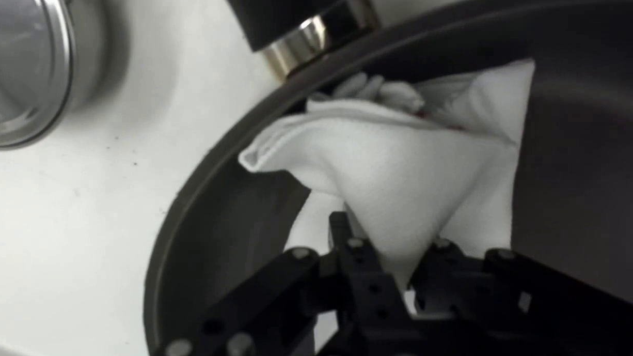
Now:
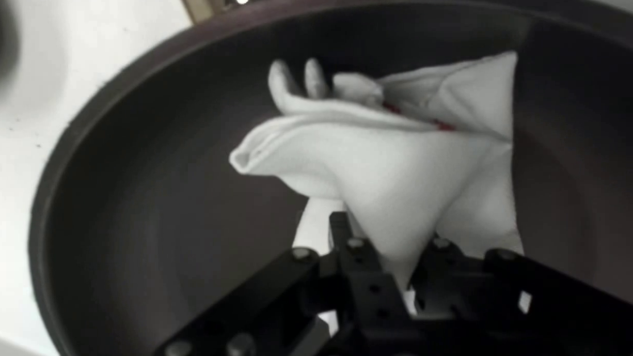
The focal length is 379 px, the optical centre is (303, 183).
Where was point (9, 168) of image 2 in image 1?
[101, 188]
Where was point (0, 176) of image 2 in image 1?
[91, 197]
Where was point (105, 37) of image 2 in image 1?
[218, 49]
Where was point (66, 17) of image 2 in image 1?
[180, 31]
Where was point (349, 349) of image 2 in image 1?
on the gripper
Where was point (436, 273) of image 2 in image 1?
on the gripper
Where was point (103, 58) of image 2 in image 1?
[214, 70]
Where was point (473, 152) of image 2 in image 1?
moved
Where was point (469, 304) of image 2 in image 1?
on the gripper
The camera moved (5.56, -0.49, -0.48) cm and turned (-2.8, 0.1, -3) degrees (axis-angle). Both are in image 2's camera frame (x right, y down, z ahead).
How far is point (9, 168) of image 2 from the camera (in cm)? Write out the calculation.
Match in image 1: (101, 188)
Lens distortion: small
With the camera's turn undone = (101, 188) rotated by (2.8, -0.1, 3) degrees = (100, 159)
Shift in x = 100 − 9 = 91 px
Pixels from centre = 100 − 303 = -203 px
Depth = (focal length × move right − pixels from centre × move ahead) ÷ shift = (379 × 5.56 − (-203) × (-0.48)) ÷ 91 = (2107.24 − 97.44) ÷ 91 = 2009.8 ÷ 91 = 22.1 cm
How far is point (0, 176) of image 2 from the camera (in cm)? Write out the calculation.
Match in image 1: (91, 197)
Lens distortion: small
With the camera's turn undone = (91, 197) rotated by (2.8, -0.1, 3) degrees = (90, 167)
Shift in x = 90 − 0 = 90 px
Pixels from centre = 90 − 303 = -213 px
Depth = (focal length × move right − pixels from centre × move ahead) ÷ shift = (379 × 5.56 − (-213) × (-0.48)) ÷ 90 = (2107.24 − 102.24) ÷ 90 = 2005 ÷ 90 = 22.3 cm
